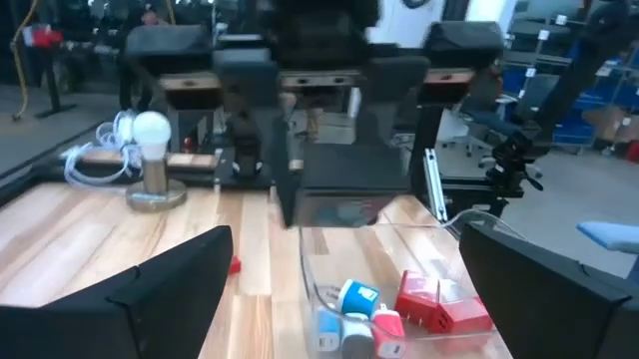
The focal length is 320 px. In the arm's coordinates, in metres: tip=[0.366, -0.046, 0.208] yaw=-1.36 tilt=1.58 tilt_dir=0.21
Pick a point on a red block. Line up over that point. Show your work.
Red block: at (417, 295)
Spot straight below the gripper: (351, 238)
Error right in the image ~ 0.119 m
Error up in the image ~ 0.207 m (measured in the arm's xy plane; from this camera angle, the point appears below the landing spot)
Image right, in the arm's axes = (cos(yaw), sin(yaw)) = (cos(-1.36), sin(-1.36)) = (0.209, -0.978)
Image up, in the arm's axes = (-sin(yaw), cos(yaw)) = (0.978, 0.209)
Move = error right * image right + error up * image up = 0.119 * (0.209, -0.978) + 0.207 * (0.978, 0.209) = (0.227, -0.073) m
Target = tip + move = (0.366, -0.046) + (0.227, -0.073) = (0.593, -0.119) m
Length of the move = sqrt(0.227**2 + (-0.073)**2) = 0.238 m
Already lined up (within 0.02 m)? 0.238 >= 0.02, so no
